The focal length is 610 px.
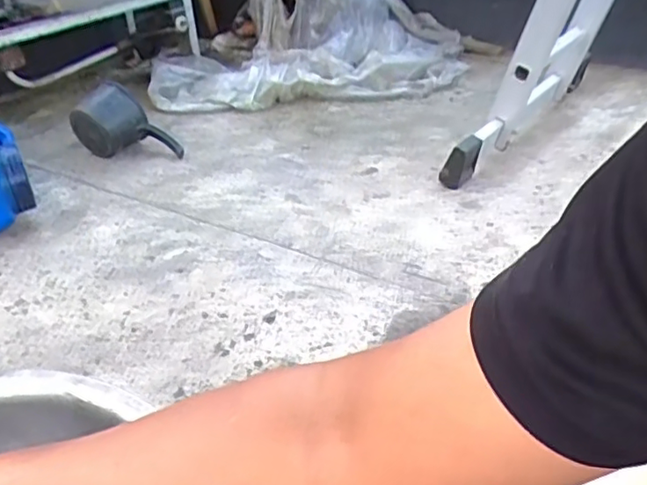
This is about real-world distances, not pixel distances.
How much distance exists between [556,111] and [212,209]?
87.5cm

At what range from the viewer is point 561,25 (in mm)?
1170

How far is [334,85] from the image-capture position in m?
1.59

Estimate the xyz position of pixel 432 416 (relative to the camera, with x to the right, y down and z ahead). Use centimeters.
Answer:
(4.4, 6.9, 24.1)

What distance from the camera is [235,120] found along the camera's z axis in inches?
58.15

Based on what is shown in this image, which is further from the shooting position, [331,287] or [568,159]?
[568,159]

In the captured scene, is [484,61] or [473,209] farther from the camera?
[484,61]

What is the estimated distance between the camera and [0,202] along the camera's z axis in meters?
1.04

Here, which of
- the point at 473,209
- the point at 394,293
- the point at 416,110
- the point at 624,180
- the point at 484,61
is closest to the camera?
the point at 624,180

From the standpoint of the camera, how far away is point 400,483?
249mm

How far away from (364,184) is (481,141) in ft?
0.79

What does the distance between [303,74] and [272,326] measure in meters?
0.88

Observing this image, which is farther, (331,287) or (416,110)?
(416,110)

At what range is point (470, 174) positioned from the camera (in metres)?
1.17

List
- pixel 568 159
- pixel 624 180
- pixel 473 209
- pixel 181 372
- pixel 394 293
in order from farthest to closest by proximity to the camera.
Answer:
1. pixel 568 159
2. pixel 473 209
3. pixel 394 293
4. pixel 181 372
5. pixel 624 180

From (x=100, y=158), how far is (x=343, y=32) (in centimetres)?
74.8

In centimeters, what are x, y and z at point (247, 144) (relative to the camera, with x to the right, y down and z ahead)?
(-17.2, -22.1, 136.8)

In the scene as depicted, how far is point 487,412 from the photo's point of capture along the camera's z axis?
9.06 inches

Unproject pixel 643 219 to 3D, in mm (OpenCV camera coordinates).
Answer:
(108, -8, 206)

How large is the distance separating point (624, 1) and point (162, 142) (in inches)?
43.51

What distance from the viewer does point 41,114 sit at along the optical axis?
155.5 centimetres

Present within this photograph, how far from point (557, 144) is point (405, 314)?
0.70 m

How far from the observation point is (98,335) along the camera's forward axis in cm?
87.2
